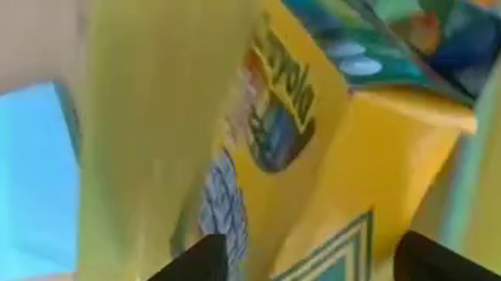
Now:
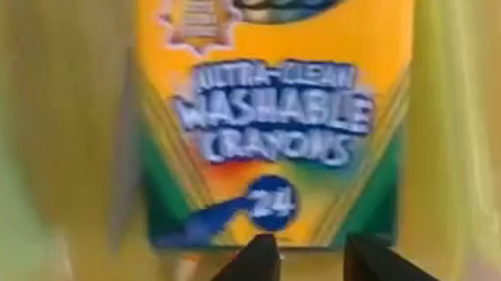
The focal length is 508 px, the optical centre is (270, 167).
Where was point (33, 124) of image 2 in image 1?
[106, 154]
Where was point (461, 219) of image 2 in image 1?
out of view
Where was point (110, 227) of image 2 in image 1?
[152, 253]
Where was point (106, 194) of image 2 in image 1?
[155, 227]
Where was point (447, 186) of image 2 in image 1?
out of view
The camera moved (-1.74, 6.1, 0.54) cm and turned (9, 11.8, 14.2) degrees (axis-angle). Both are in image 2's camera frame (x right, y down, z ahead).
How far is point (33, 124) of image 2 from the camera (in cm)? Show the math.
In image 1: (106, 154)
Lens distortion: small
With the camera's turn undone = (106, 154) rotated by (-9, -11.8, -14.2) degrees = (-10, 296)
Disparity in y = 296 − 124 = 172 px
Pixels from centre = 296 − 167 = 129 px
Depth = (focal length × move down − pixels from centre × move ahead) / disparity = (508 × 6.1 − 129 × 0.54) / 172 = (3098.8 − 69.66) / 172 = 3029.14 / 172 = 17.6 cm
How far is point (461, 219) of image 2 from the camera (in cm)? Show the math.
In image 1: out of view, so can't triangulate
Depth by eye ≈ 18.5 cm
